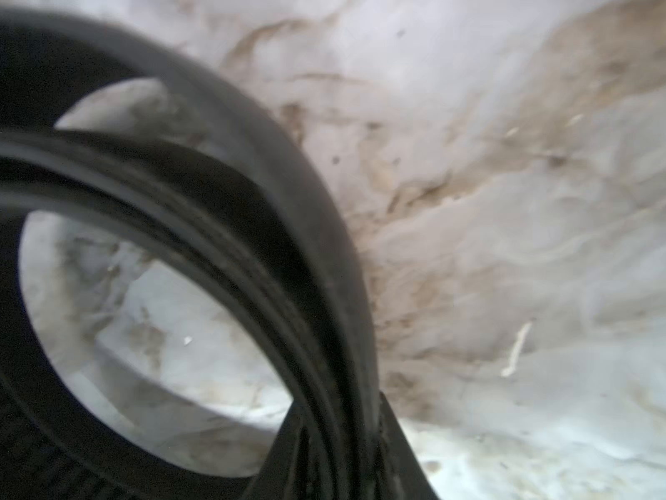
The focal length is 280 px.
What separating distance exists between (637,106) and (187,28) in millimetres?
116

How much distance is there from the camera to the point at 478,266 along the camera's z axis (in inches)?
3.10

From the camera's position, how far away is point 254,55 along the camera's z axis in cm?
7.6

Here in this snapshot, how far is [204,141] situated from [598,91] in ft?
0.34

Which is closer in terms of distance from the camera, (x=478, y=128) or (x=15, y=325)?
(x=478, y=128)

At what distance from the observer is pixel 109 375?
0.379 ft

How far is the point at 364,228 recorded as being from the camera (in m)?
0.08

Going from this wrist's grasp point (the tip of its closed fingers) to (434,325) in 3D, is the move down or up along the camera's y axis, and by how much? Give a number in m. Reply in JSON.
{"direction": "up", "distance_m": 0.028}

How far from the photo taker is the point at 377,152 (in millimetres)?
76

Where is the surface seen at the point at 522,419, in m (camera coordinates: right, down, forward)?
(0.061, 0.050, 0.088)

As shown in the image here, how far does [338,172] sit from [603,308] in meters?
0.08

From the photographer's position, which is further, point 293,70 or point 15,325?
point 15,325

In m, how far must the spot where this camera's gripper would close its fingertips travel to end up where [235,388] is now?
0.04

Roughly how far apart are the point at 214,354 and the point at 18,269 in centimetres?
8.2

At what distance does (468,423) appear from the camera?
0.09 m

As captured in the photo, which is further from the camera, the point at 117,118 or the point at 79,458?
the point at 79,458

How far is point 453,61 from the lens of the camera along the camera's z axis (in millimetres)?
68

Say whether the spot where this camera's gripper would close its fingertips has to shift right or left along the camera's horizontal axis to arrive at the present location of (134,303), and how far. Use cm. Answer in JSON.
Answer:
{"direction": "left", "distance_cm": 7.6}

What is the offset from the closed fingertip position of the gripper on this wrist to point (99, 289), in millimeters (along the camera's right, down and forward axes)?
(-89, -37, 10)

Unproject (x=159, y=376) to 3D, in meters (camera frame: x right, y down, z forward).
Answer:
(-0.067, 0.046, 0.111)

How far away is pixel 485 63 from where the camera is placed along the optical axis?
0.07 meters

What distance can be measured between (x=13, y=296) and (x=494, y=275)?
0.17 meters

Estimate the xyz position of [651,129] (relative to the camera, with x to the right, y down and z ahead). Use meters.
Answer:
(0.076, -0.027, 0.064)

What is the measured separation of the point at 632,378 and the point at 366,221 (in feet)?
0.29

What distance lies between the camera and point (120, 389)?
0.382 feet
